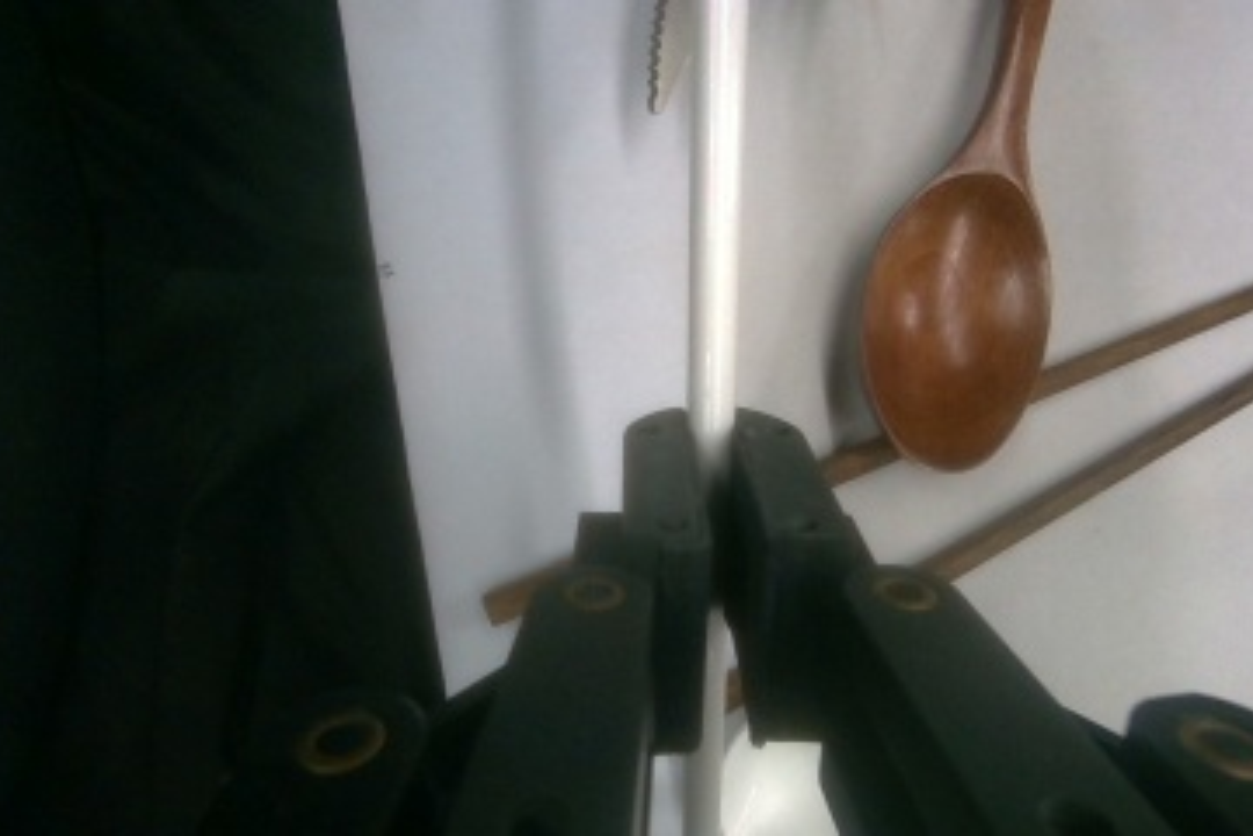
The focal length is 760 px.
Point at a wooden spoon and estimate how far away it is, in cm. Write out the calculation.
Position in the image: (958, 315)
Opposite edges: (882, 235), (1042, 235)
Size in pixels = 1042 - 882 = 160 px
True size ≈ 3.3 cm
Distance from the camera = focal length * true size / size in pixels = 760 * 3.3 / 160 = 15.7 cm
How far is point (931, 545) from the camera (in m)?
0.170
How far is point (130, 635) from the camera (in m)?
0.184
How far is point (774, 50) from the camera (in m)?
0.163
